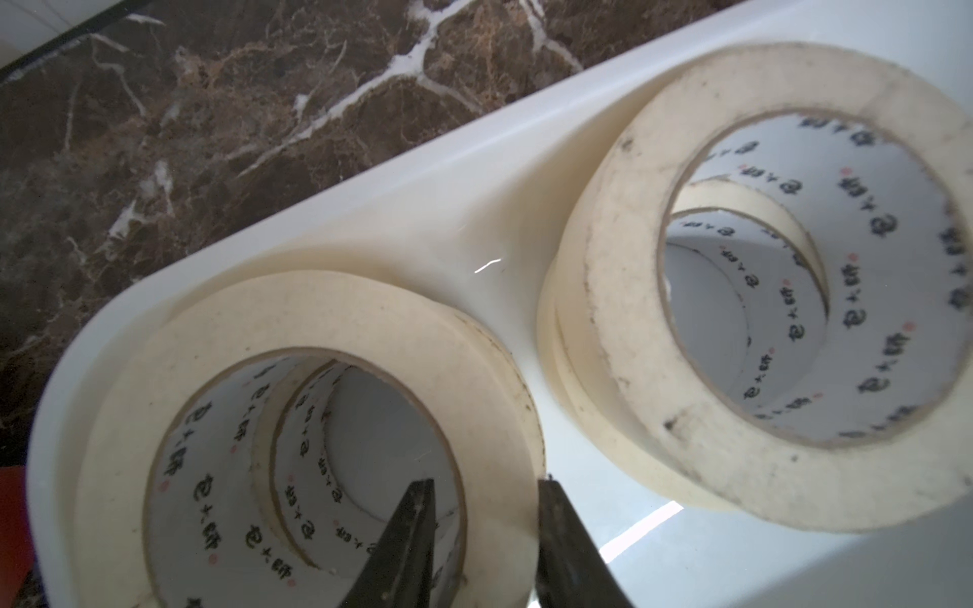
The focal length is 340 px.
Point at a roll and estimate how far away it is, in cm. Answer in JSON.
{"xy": [819, 427], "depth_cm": 9.0}
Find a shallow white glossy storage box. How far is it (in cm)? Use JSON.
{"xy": [451, 216], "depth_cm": 11.9}
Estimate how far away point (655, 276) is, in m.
0.085
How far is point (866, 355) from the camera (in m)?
0.102
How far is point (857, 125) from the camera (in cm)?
9.0
